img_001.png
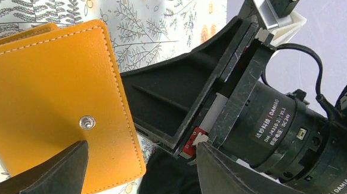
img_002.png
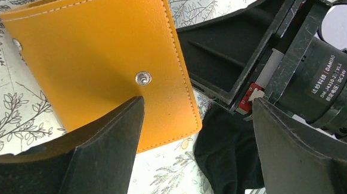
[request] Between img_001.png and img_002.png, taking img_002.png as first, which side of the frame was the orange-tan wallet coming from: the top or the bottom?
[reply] the top
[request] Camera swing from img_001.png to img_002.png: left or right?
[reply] left
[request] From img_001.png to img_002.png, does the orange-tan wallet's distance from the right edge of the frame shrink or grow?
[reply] shrink
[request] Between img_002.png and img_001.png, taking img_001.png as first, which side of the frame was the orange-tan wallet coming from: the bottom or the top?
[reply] the bottom
